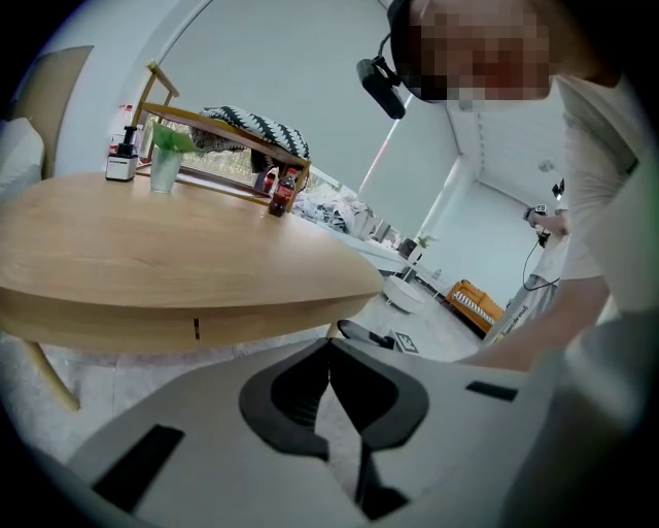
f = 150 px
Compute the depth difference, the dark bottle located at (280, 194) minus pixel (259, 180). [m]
-0.42 m
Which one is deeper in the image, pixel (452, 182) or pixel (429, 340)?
pixel (452, 182)
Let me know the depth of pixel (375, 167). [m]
1.29 m
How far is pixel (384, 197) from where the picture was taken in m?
1.57 m
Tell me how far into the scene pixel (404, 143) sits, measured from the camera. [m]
1.27 m
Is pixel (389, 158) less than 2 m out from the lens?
yes
